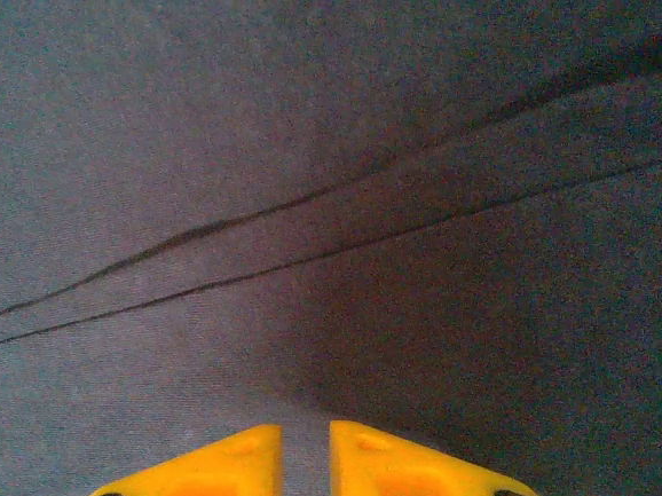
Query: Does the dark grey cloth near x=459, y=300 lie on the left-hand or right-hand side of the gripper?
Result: Right.
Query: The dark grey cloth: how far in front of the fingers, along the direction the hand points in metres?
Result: 0.015 m.
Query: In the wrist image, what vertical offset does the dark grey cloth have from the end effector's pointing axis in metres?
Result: 0.026 m up.
